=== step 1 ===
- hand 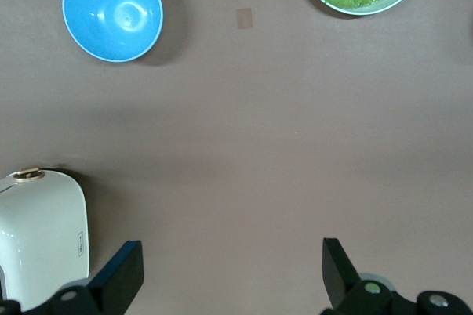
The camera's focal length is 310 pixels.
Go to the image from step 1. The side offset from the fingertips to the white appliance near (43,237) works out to 272 millimeters left.
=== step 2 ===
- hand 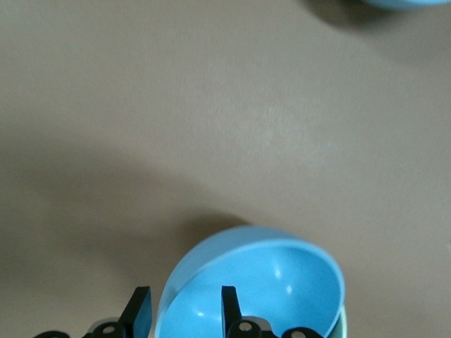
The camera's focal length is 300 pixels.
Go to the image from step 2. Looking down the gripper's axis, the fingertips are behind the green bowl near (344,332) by 67 millimeters.
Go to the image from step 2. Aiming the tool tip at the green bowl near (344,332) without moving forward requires 120 millimeters right and 57 millimeters down.
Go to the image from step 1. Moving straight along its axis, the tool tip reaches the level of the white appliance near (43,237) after 231 millimeters.
